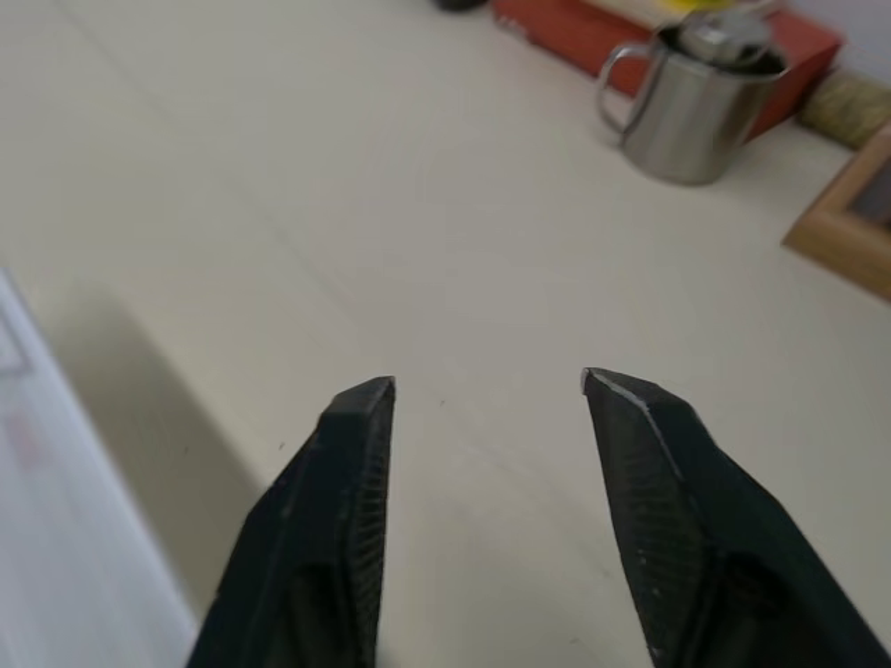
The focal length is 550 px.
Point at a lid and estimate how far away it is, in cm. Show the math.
Pixel: (731, 35)
Endpoints: (680, 38), (771, 38)
Size in pixels = 771 - 680 = 91 px
Real size ≈ 4.9 cm
Depth = focal length * real size / size in pixels = 550 * 4.9 / 91 = 29.6 cm
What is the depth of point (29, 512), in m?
0.175
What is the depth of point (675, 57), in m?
0.313
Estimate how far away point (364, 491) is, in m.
0.068
